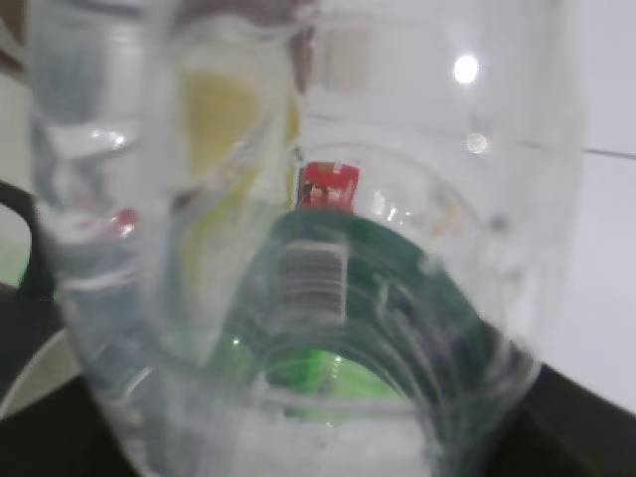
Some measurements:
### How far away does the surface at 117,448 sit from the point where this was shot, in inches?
2.8

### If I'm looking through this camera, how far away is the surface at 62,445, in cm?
6.2

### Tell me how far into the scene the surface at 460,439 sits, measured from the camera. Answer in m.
0.093

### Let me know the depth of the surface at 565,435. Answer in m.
0.061

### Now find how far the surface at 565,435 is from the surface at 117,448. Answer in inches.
2.4

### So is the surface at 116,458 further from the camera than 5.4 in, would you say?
no

